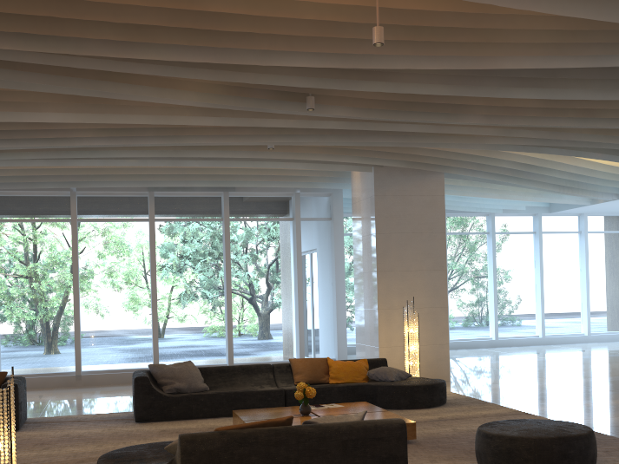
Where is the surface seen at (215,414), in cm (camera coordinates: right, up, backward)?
(-117, -229, -948)

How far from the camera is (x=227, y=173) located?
13.6 m

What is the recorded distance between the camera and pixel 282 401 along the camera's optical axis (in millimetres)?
9701

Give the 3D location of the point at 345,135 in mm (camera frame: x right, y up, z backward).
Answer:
(474, 1244, -10132)

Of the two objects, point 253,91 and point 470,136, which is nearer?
point 253,91

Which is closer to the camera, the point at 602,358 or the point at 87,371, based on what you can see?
the point at 87,371

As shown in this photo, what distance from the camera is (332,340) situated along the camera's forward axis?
49.5ft

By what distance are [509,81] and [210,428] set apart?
5.02 meters

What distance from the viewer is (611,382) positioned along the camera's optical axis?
12044mm

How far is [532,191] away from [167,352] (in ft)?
29.0

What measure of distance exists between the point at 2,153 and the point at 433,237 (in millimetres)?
6769

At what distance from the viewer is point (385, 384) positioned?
9.86 meters

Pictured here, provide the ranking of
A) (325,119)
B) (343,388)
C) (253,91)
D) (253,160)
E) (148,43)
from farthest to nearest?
(253,160), (343,388), (325,119), (253,91), (148,43)

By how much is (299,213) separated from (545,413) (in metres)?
6.95

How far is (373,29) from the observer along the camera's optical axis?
6.24m

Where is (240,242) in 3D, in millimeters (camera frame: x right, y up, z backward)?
(-1315, -206, -14807)

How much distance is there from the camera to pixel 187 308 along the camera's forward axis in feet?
47.4

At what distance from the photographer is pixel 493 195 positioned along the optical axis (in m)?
16.8

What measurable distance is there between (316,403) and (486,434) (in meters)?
3.93

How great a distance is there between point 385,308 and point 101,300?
208 inches

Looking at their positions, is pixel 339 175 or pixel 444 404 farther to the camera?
pixel 339 175

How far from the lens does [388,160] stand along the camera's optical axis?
477 inches

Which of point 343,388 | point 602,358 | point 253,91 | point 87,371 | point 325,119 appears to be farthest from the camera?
point 602,358
